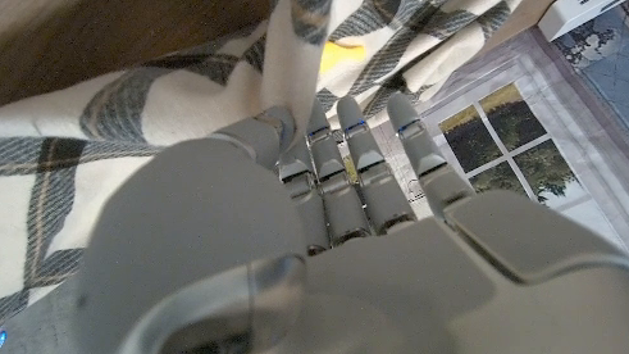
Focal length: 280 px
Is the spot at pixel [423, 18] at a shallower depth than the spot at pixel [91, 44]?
Nope.
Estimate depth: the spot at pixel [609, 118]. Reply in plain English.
From the look of it, the spot at pixel [609, 118] is 528 mm from the camera.
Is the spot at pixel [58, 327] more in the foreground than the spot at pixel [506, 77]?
Nope.
